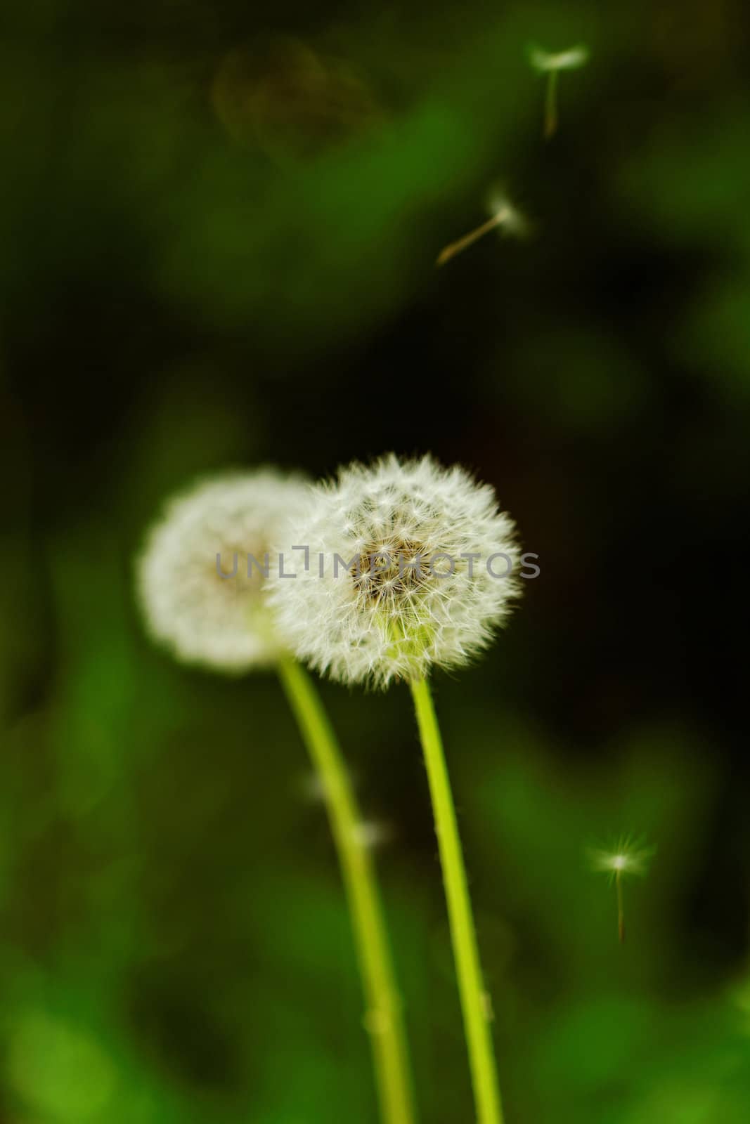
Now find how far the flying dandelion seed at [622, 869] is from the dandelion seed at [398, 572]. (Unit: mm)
It's about 62mm.
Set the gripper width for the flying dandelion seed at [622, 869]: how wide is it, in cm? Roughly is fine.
It measures about 1cm.
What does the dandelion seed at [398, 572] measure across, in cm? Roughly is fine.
Maybe 4cm.
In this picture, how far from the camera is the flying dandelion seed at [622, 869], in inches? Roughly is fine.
Close to 7in.
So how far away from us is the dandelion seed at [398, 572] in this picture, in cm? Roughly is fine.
Around 18cm.
